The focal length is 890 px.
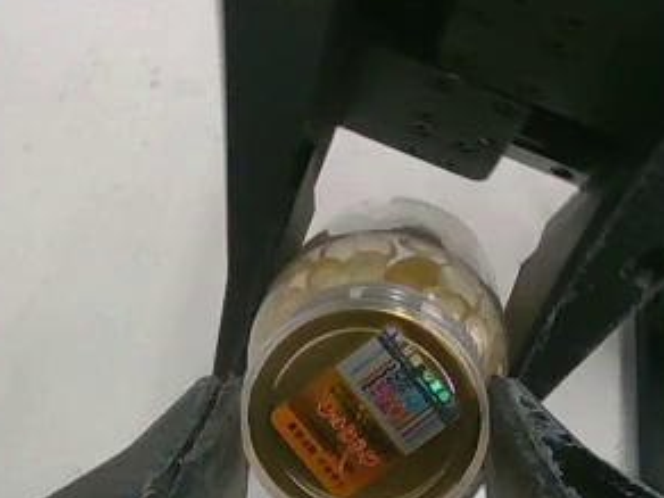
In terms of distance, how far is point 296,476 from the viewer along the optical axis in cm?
13.9

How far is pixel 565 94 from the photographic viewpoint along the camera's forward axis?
0.162 metres

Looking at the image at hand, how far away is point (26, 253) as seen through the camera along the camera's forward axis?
0.417m

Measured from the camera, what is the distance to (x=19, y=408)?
37.7 centimetres

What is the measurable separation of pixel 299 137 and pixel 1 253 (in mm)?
296

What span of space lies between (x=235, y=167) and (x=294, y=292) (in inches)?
1.07

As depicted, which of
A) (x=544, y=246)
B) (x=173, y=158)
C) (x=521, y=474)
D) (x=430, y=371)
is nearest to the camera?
(x=521, y=474)

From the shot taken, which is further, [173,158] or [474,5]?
[173,158]

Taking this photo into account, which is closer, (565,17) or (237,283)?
(565,17)

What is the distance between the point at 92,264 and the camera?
41.8 cm

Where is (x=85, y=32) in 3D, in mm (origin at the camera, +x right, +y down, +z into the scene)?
(-133, -116, 492)

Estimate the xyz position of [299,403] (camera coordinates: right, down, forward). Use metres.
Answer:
(-0.005, 0.024, 0.137)

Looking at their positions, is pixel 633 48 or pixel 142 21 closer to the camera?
pixel 633 48

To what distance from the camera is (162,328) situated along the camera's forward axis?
0.406 m

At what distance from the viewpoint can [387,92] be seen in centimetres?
19.1

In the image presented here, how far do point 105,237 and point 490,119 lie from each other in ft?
0.918

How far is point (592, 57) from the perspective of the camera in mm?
150

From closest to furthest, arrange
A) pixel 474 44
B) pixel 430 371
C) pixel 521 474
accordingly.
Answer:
pixel 521 474
pixel 430 371
pixel 474 44

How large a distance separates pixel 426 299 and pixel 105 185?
32.8 centimetres

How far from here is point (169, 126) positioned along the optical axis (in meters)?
0.466

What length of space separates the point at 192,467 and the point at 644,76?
9.9cm

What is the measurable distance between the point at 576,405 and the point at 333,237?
28.4 cm

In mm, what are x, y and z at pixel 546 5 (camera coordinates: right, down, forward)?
(34, -39, 142)
